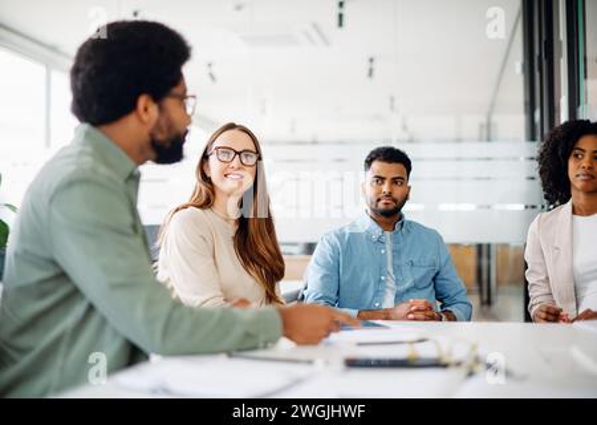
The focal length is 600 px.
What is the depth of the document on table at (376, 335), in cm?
122.6
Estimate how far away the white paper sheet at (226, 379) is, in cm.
89.5
